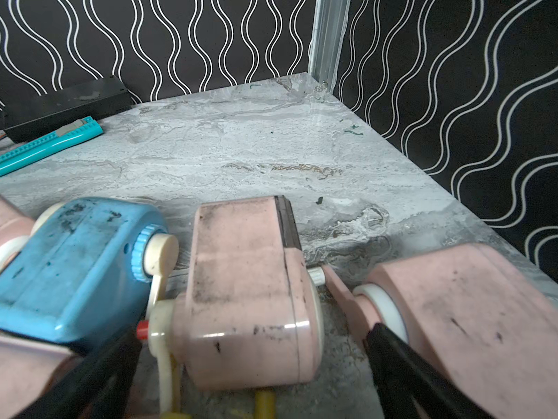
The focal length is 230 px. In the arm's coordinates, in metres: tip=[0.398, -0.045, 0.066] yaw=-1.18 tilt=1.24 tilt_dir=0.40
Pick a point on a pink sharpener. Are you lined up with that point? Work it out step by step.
Pink sharpener: at (242, 271)
Spot straight below the gripper: (258, 340)
Error right in the picture ≈ -0.007 m
Error up in the picture ≈ 0.025 m
Picture right, in the arm's axes = (cos(yaw), sin(yaw)) = (cos(-1.18), sin(-1.18)) = (0.381, -0.925)
Picture up, in the arm's axes = (-sin(yaw), cos(yaw)) = (0.925, 0.381)
Move = error right × picture right + error up × picture up = -0.007 × (0.381, -0.925) + 0.025 × (0.925, 0.381) = (0.020, 0.016) m
New position = tip + move = (0.398, -0.045) + (0.020, 0.016) = (0.418, -0.029) m
Length of the move = √(0.020² + 0.016²) = 0.026 m
Lined up (within 0.02 m)? 0.026 ≥ 0.02, so no
